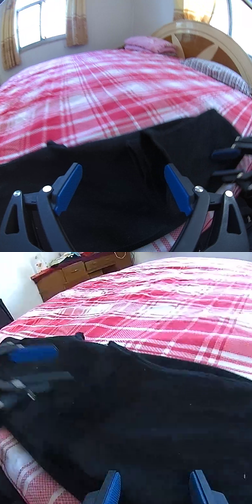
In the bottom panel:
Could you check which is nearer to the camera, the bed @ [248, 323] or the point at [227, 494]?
The point at [227, 494] is closer to the camera.
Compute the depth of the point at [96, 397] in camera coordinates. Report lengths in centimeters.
It's 16.7 cm away.
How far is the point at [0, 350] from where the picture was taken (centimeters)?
Maybe 20.7 cm.
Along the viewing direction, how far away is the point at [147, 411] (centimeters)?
Roughly 14.2 cm from the viewpoint.
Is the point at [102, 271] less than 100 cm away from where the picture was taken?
No
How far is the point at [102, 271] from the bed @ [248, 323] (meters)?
2.298 m
